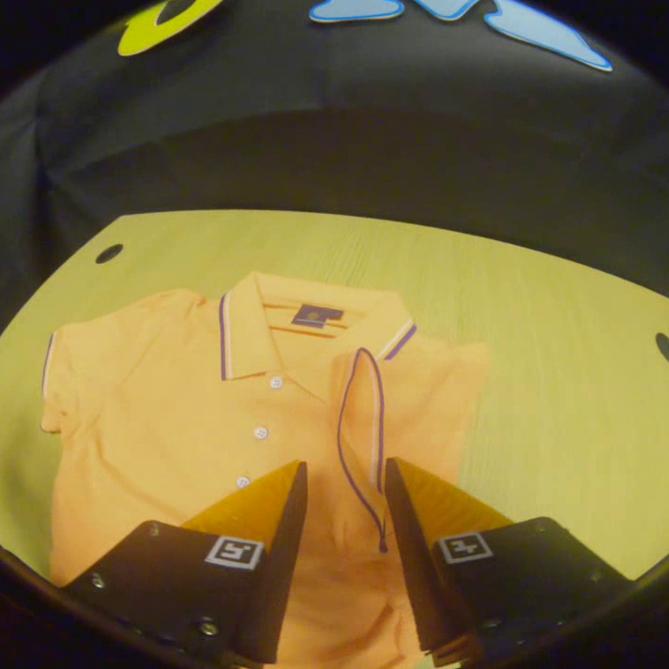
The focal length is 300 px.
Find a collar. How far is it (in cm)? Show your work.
Pixel: (384, 329)
Endpoints: (220, 325), (398, 351)
Size in the image = √((398 - 220)² + (351 - 325)²) = 180 px
Physical size ≈ 15.3 cm
Depth = focal length · physical size / size in the image = 300 · 15.3 / 180 = 25.5 cm
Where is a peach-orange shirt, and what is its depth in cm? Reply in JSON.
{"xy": [205, 390], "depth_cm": 20.7}
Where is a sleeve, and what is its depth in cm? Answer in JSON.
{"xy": [97, 351], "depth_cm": 22.7}
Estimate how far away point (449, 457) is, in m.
0.18
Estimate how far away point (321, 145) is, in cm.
34.1
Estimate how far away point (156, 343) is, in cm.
23.6
